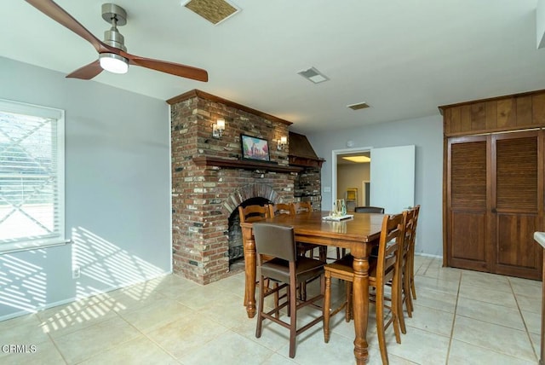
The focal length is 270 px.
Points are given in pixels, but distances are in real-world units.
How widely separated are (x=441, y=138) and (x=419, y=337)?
3472 millimetres

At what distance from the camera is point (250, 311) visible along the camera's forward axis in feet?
8.02

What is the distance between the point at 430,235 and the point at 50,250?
17.4 feet

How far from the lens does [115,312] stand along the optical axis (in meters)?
2.61

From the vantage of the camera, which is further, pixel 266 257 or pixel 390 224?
pixel 266 257

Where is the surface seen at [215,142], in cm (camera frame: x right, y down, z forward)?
(-76, -53, 357)

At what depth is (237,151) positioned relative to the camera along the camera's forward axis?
3.87 meters

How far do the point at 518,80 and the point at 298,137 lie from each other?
3.59 metres

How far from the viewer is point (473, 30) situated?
2.06 meters

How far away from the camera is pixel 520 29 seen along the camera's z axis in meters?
2.05

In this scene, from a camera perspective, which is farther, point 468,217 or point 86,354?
point 468,217

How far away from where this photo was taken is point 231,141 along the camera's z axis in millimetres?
3781

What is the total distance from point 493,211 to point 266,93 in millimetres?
3462

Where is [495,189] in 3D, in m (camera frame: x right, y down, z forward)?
(3.04, 0.10, 3.63)

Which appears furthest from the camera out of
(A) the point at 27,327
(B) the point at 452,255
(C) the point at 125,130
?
(B) the point at 452,255

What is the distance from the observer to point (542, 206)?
336cm

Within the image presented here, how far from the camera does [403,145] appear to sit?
4832 millimetres

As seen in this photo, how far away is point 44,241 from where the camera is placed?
2680mm

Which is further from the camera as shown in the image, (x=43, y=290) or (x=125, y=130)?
(x=125, y=130)

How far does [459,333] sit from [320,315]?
112 centimetres

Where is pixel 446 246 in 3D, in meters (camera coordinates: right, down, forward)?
(2.60, 0.95, 3.97)

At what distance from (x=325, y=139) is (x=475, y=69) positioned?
3234 mm

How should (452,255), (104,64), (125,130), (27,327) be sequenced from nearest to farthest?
(104,64)
(27,327)
(125,130)
(452,255)
